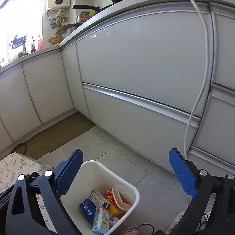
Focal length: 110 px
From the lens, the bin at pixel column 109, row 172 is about 31.7 cm away.
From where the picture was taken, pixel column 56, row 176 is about 6.6 cm away.
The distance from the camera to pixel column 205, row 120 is 23.8 cm.
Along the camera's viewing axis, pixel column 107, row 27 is 34.4 cm out.
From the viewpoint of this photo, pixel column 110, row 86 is 50.7 cm away.
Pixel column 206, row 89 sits 20.6 cm from the camera.
